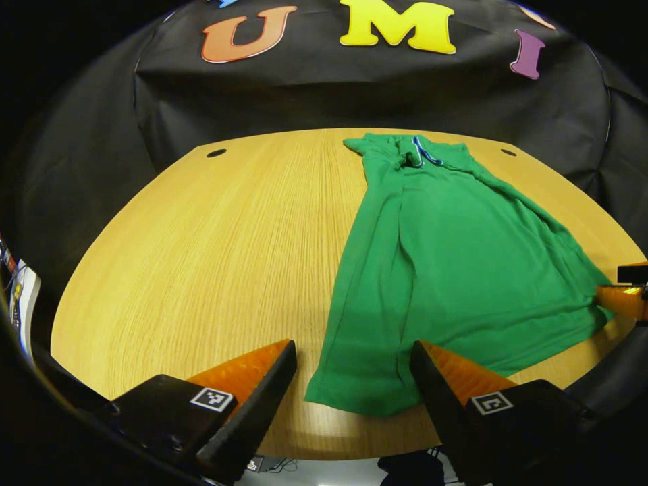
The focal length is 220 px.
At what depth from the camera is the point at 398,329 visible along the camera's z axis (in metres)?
0.14

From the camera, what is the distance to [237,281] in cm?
19.7

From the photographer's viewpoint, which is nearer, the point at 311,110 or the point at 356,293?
the point at 356,293

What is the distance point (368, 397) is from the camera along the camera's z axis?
0.342ft

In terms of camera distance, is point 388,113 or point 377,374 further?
point 388,113

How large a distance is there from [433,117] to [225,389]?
74.0 cm

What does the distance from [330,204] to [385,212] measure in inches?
2.87

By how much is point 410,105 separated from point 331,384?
689mm

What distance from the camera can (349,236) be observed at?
0.693 ft

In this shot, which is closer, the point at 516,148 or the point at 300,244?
the point at 300,244

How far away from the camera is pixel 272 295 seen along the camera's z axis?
0.18 m

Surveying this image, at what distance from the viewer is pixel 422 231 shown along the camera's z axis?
0.20 meters

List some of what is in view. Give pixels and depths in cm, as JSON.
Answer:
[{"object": "green shirt", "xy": [454, 270], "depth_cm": 16.5}, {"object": "wooden table", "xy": [198, 223], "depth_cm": 27.2}]

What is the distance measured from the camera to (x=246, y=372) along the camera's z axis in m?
0.09

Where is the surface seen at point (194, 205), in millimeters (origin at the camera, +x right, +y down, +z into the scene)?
(-218, -69, 308)

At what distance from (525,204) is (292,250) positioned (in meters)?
0.33

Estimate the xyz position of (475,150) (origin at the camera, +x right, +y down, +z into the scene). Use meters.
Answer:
(0.348, -0.257, 0.377)

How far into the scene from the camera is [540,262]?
14.4 centimetres
